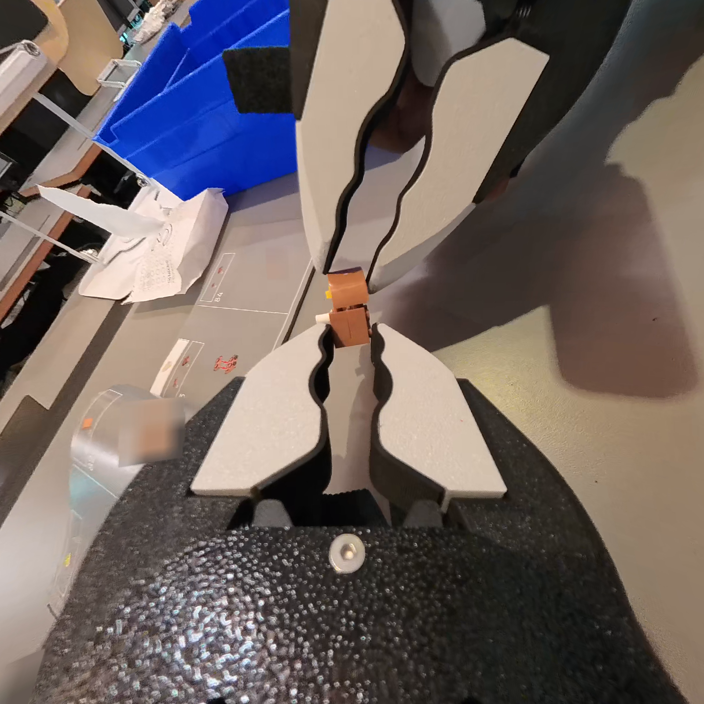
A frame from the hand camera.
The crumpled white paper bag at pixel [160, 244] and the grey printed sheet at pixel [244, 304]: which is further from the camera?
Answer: The crumpled white paper bag
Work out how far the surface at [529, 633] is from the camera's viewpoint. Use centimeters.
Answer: Approx. 4.1 centimeters
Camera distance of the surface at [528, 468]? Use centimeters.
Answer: Approx. 6.7 centimeters
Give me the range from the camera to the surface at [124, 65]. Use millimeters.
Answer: Approx. 1377 millimeters
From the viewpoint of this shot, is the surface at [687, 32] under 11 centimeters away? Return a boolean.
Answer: False
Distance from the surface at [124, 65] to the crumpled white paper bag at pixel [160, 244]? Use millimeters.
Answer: Approx. 1837 millimeters
